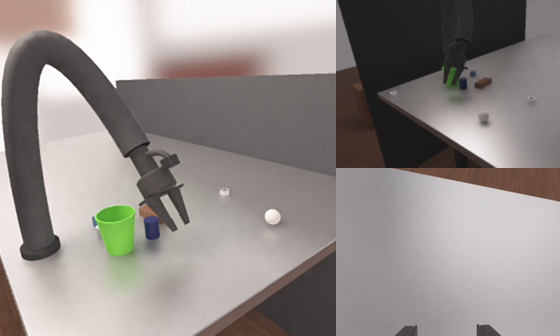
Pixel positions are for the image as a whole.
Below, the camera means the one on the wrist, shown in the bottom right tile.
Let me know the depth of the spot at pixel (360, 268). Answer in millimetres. I'd estimate 202 mm.
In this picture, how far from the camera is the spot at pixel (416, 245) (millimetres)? The depth is 217 mm.
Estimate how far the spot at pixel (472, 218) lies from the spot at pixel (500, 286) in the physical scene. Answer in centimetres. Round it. 8 cm
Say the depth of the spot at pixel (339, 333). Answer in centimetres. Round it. Estimated at 17 cm.
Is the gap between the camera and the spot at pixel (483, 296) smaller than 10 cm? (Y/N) N
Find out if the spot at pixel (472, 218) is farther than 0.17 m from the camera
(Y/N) Y
